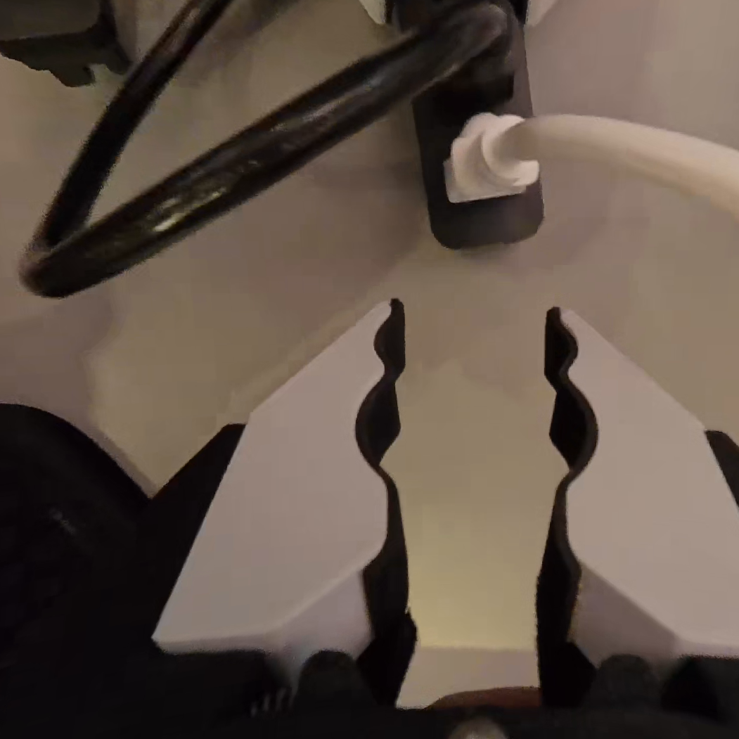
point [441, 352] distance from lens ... 22 centimeters.
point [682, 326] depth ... 20 centimeters.
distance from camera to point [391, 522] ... 8 centimeters.
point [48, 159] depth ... 23 centimeters.
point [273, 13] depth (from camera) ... 21 centimeters.
